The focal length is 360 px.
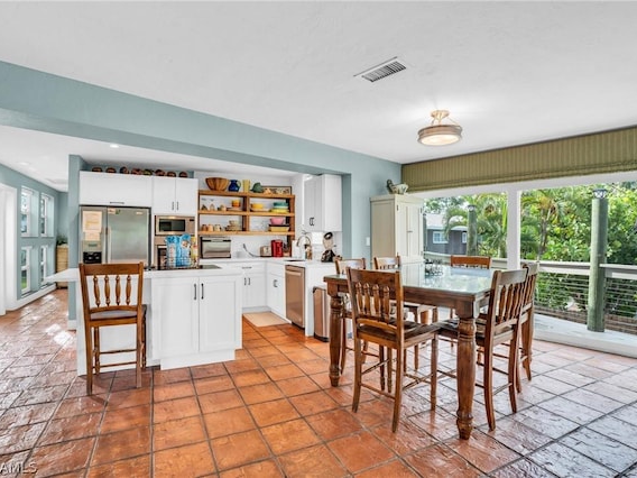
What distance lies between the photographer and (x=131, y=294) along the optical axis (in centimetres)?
314

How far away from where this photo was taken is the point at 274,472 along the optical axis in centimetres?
186

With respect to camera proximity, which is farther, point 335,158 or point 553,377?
point 335,158

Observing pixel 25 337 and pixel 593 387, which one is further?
pixel 25 337

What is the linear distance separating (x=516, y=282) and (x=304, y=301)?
8.66ft

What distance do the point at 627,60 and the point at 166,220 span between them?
539 cm

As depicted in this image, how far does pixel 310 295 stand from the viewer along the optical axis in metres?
4.48

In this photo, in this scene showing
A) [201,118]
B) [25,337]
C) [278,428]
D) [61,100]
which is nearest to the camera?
[278,428]

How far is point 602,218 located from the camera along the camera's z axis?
4.04 m

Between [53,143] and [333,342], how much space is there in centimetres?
411

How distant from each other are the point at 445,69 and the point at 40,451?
346cm

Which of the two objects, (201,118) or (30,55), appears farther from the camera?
(201,118)

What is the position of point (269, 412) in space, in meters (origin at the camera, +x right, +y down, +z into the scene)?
(-0.34, 1.20, 2.49)

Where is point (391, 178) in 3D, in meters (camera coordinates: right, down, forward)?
(1.11, -0.91, 5.48)

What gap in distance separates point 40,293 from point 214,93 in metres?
6.76

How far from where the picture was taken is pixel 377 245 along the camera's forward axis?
5095 millimetres

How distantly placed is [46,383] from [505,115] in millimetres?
4668

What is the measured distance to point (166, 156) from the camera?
494 centimetres

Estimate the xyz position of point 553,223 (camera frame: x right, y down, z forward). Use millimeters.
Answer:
(2835, -183, 4366)

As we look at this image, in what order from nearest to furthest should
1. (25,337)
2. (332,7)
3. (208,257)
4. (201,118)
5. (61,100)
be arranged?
(332,7) < (61,100) < (201,118) < (25,337) < (208,257)

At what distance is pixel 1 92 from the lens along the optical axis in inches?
97.5

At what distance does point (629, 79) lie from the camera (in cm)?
264

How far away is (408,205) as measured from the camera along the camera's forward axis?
5059 mm
